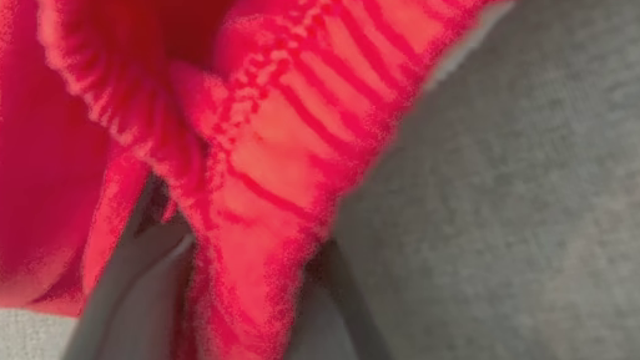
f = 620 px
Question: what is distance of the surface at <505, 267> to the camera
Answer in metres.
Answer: 0.089 metres

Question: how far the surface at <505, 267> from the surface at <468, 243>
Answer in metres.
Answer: 0.006 metres

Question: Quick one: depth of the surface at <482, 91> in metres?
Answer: 0.088 metres

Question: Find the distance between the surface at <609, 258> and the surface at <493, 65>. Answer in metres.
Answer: 0.027 metres

